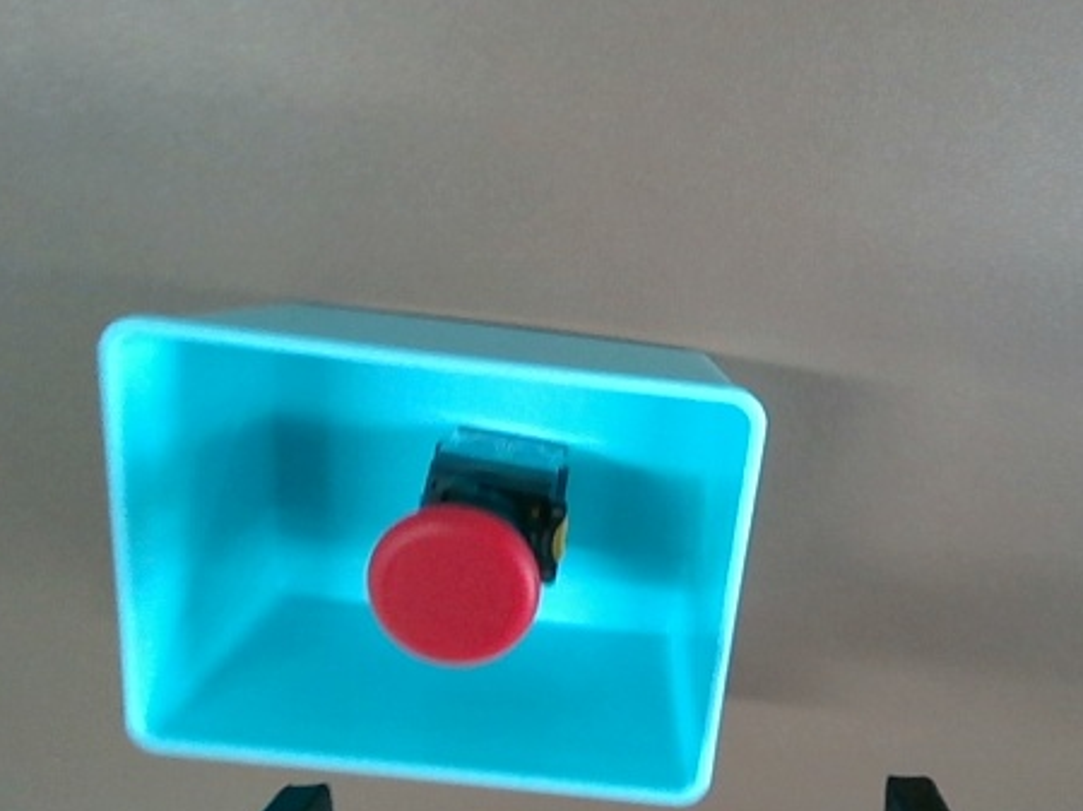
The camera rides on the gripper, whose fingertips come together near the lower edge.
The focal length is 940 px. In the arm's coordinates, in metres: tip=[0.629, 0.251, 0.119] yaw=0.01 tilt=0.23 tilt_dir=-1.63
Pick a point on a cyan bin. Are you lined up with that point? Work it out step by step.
Cyan bin: pixel (728, 588)
Going straight down, the gripper lands at: (645, 525)
Error right in the picture ≈ 0.022 m
Error up in the picture ≈ 0.013 m (as if seen from straight overhead; perspective puts the point's pixel below the landing spot)
Picture right, in the arm's axes = (cos(yaw), sin(yaw)) = (cos(0.01), sin(0.01)) = (1.000, 0.010)
Picture up, in the arm's axes = (-sin(yaw), cos(yaw)) = (-0.010, 1.000)
Move = error right · picture right + error up · picture up = 0.022 · (1.000, 0.010) + 0.013 · (-0.010, 1.000) = (0.022, 0.013) m
Goal = tip + move = (0.629, 0.251) + (0.022, 0.013) = (0.651, 0.264) m
Distance to move = √(0.022² + 0.013²) = 0.026 m
Lined up (within 0.02 m)? 0.026 ≥ 0.02, so no
